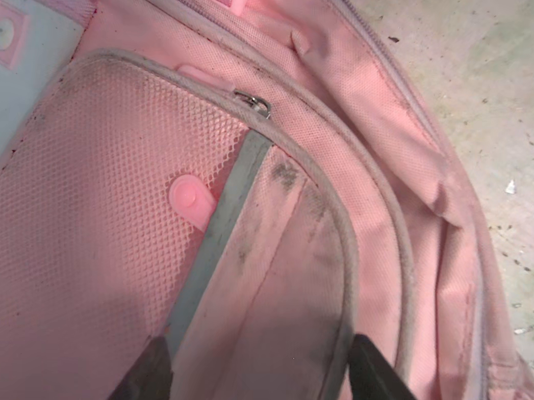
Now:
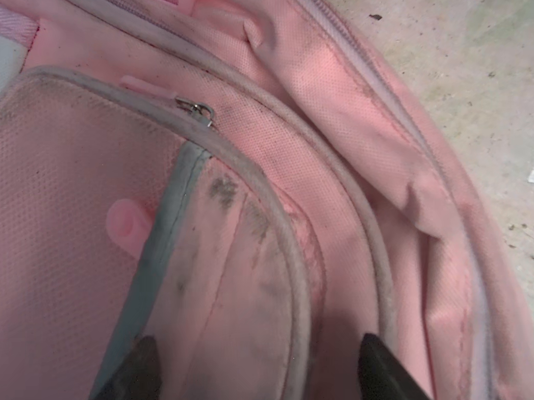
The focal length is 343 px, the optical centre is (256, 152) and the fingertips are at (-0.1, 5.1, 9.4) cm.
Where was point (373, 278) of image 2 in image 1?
[398, 259]
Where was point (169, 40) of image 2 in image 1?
[226, 37]
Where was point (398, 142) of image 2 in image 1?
[428, 148]
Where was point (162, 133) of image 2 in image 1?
[227, 120]
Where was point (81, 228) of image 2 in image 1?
[147, 201]
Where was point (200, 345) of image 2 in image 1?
[253, 306]
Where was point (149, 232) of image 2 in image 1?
[213, 205]
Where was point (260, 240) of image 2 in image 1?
[318, 218]
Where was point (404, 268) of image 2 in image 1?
[424, 252]
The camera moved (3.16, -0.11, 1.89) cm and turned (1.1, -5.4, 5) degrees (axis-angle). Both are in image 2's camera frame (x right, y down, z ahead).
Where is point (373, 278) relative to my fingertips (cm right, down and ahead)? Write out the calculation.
In image 1: (398, 259)
Lens distortion: small
Corrected for the turn = (398, 259) rotated by (-1.1, 5.4, -5) degrees = (448, 257)
Parallax in x = 448 - 373 = 75 px
Pixels from centre = 448 - 256 = 192 px
Depth = (focal length * move right - pixels from centre * move ahead) / parallax = (343 * 3.16 - 192 * 1.89) / 75 = (1083.88 - 362.88) / 75 = 721 / 75 = 9.6 cm
Right of the camera ≈ 3.3 cm
Down from the camera ≈ 3.3 cm
From the fingertips = (right, down, depth) - fingertips = (3.3, 3.3, 9.6) - (-0.1, 5.1, 9.4) = (3.4, -1.8, 0.2) cm
Between the fingers? maybe
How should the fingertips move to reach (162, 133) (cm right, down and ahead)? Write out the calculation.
In image 1: (227, 120)
Lens distortion: small
Corrected for the turn = (227, 120) rotated by (-1.1, 5.4, -5) degrees = (257, 128)
Parallax in x = 257 - 162 = 95 px
Pixels from centre = 257 - 256 = 1 px
Depth = (focal length * move right - pixels from centre * move ahead) / parallax = (343 * 3.16 - 1 * 1.89) / 95 = (1083.88 - 1.89) / 95 = 1081.99 / 95 = 11.4 cm
Right of the camera = (x - centre x) * depth / focal length = (162 - 256) * 11.4 / 343 = -3.1 cm
Down from the camera = (y - centre y) * depth / focal length = (133 - 152) * 11.4 / 343 = -0.6 cm
From the fingertips = (right, down, depth) - fingertips = (-3.1, -0.6, 11.4) - (-0.1, 5.1, 9.4) = (-3.0, -5.7, 2.0) cm
Between the fingers? no
